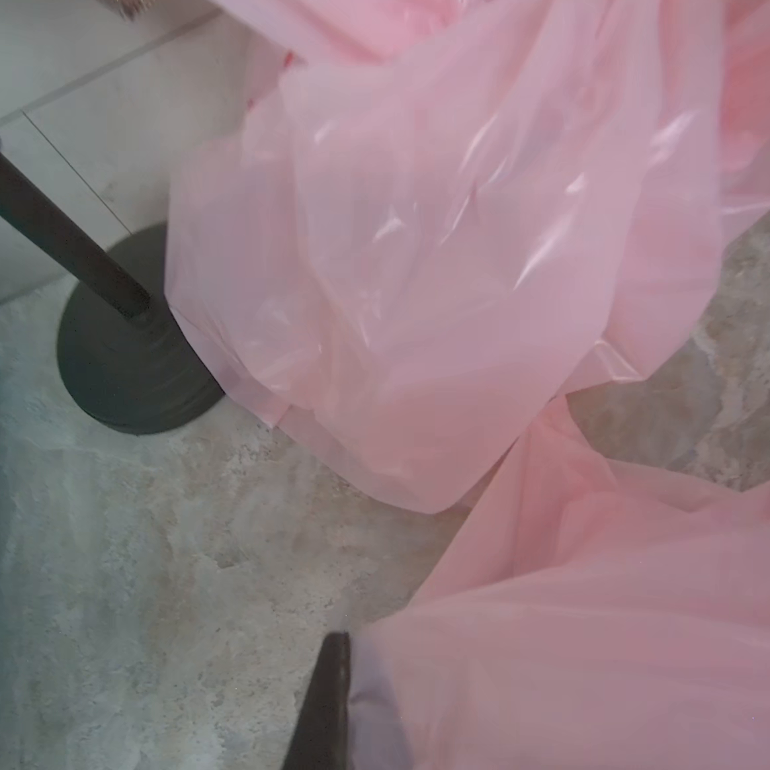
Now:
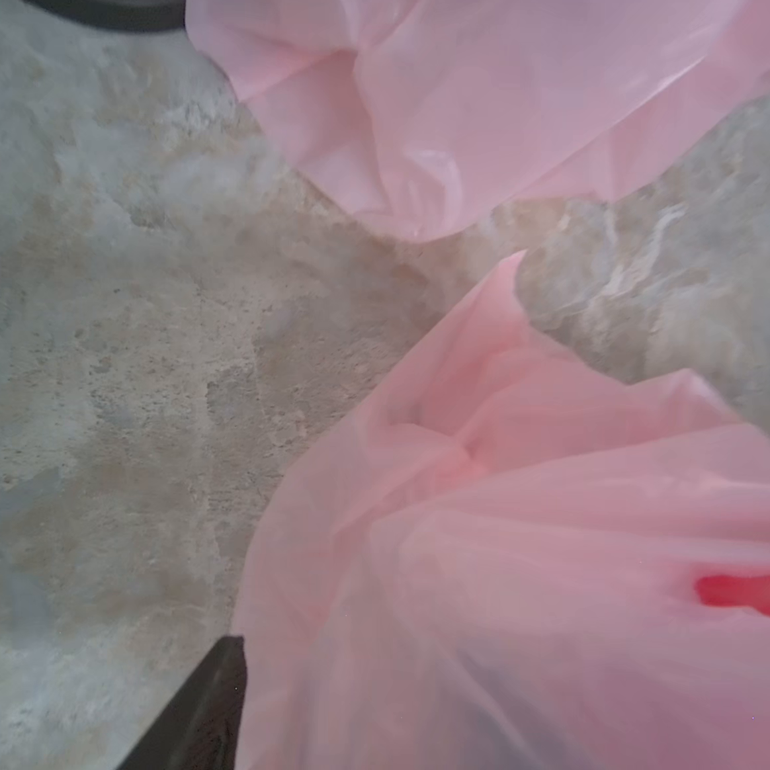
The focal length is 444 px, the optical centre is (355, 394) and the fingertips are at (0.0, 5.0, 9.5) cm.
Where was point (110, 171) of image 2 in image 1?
[200, 531]
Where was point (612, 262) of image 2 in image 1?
[719, 381]
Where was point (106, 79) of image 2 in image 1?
[187, 461]
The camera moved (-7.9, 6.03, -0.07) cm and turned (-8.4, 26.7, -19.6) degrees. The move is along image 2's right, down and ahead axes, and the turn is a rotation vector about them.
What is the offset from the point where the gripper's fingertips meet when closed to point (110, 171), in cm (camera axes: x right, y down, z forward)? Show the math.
In image 1: (200, 531)
Lens distortion: small
Corrected for the turn = (200, 531) rotated by (8.4, -26.7, 19.6) degrees = (-134, 377)
Parallax in x = -134 − 110 = -244 px
Pixels from centre = -134 − 355 = -489 px
Depth = (focal length × move right − pixels from centre × move ahead) / parallax = (444 × (-7.9) − (-489) × (-0.07)) / (-244) = (-3507.6 − 34.23) / (-244) = -3541.83 / (-244) = 14.5 cm
Right of the camera ≈ -8.0 cm
Down from the camera ≈ -6.9 cm
Offset = (right, down, depth) − fingertips = (-8.0, -6.9, 14.5) − (0.0, 5.0, 9.5) = (-8.0, -11.9, 5.0) cm
If I closed now, would that point be between the fingertips? no
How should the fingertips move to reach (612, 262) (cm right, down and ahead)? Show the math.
In image 1: (719, 381)
Lens distortion: small
Corrected for the turn = (719, 381) rotated by (8.4, -26.7, 19.6) degrees = (454, 392)
Parallax in x = 454 − 612 = -158 px
Pixels from centre = 454 − 355 = 99 px
Depth = (focal length × move right − pixels from centre × move ahead) / parallax = (444 × (-7.9) − 99 × (-0.07)) / (-158) = (-3507.6 − (-6.93)) / (-158) = -3500.67 / (-158) = 22.2 cm
Right of the camera ≈ 12.9 cm
Down from the camera ≈ -6.2 cm
Offset = (right, down, depth) − fingertips = (12.9, -6.2, 22.2) − (0.0, 5.0, 9.5) = (12.9, -11.2, 12.7) cm
If I closed now, would that point be between the fingertips? no
